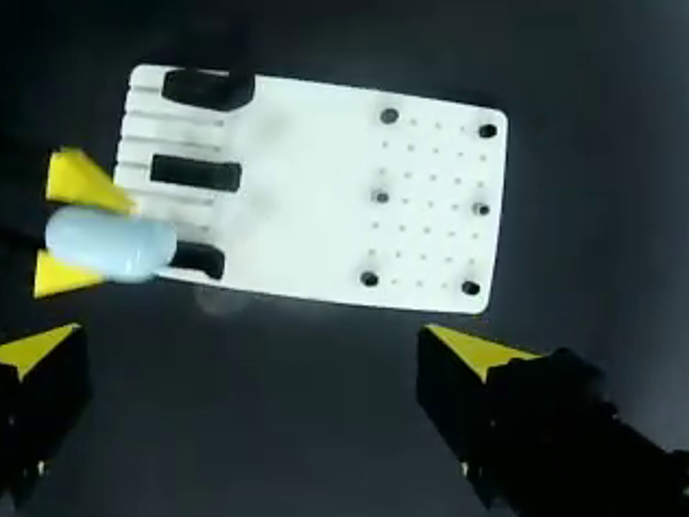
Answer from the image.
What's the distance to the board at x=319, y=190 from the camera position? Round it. 33 centimeters
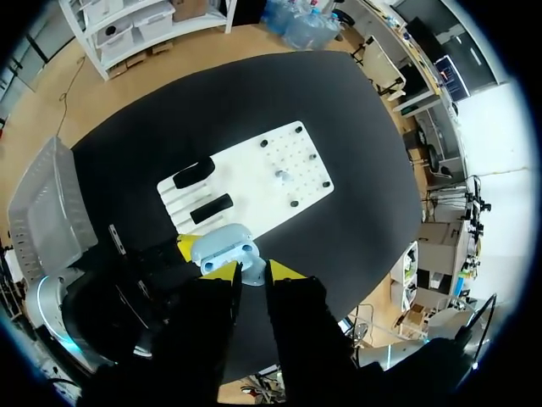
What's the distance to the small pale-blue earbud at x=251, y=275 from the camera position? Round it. 10 centimeters
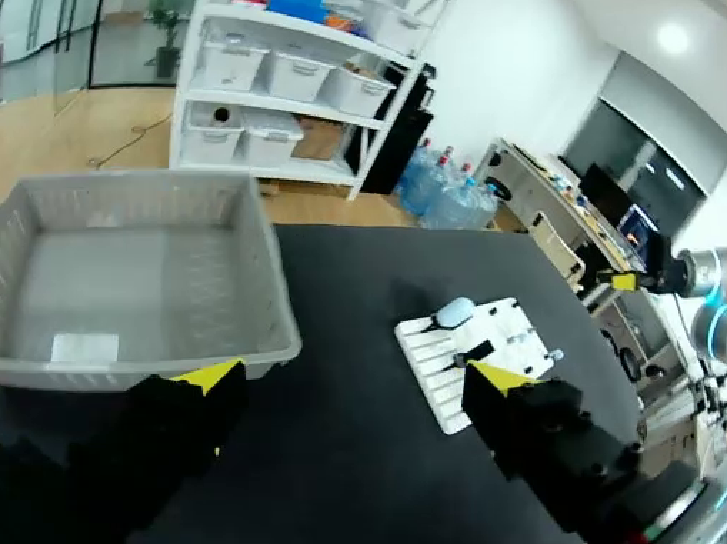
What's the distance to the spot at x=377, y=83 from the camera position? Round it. 131 centimeters
